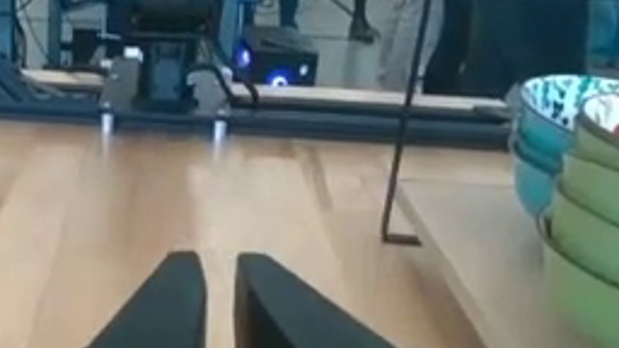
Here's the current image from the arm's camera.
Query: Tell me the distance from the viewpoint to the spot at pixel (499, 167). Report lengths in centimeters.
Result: 76.4 cm
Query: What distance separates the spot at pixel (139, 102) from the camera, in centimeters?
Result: 74.9 cm
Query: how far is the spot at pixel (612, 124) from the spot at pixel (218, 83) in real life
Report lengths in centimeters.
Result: 45.8 cm
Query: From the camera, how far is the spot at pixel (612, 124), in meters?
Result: 0.413 m
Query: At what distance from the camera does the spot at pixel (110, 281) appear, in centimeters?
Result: 46.8 cm
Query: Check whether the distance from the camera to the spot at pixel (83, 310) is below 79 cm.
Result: yes
